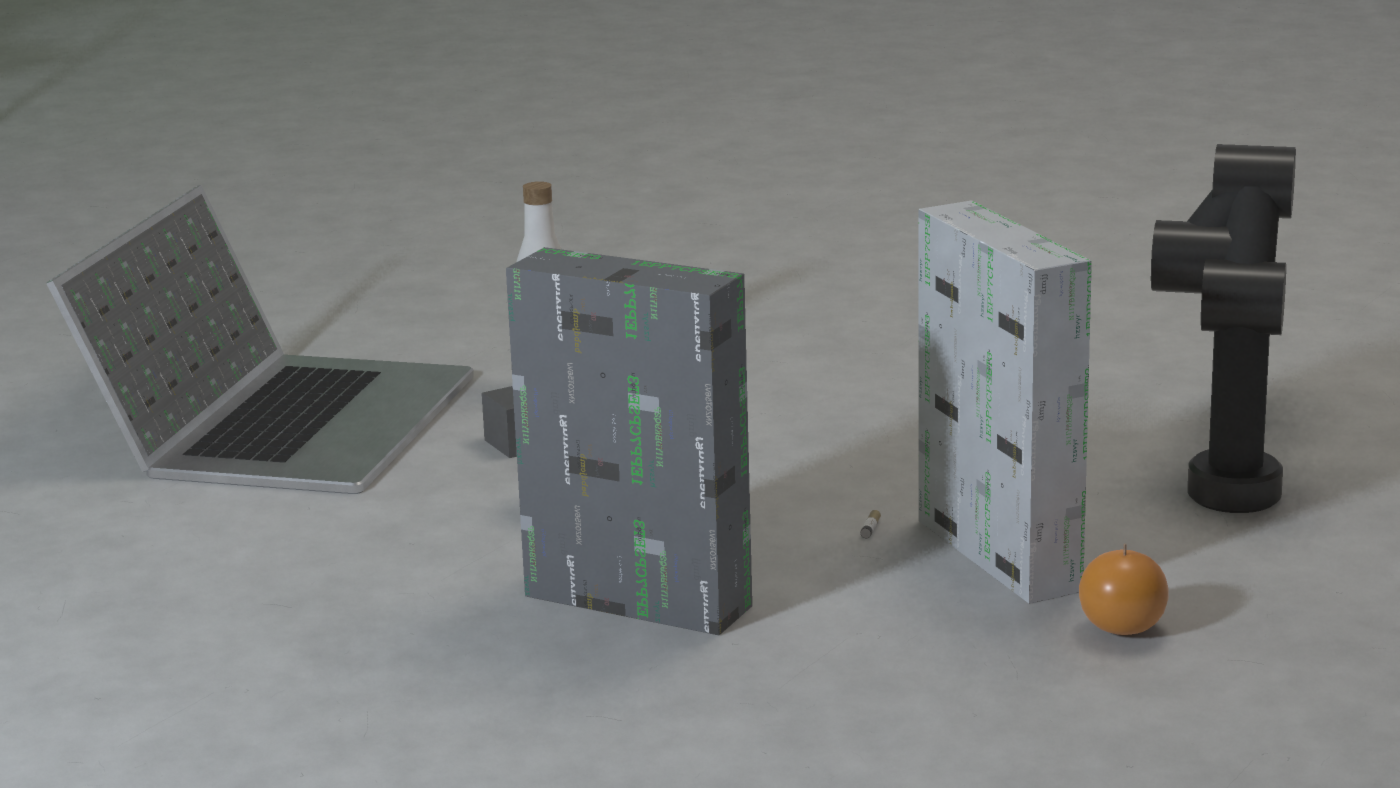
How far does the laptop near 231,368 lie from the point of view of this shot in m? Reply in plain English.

About 2.8 meters from the camera.

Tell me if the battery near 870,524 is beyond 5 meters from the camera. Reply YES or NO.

NO

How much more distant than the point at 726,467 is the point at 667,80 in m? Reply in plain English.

1.9 meters behind.

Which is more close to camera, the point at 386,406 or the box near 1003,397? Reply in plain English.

It's the box near 1003,397.

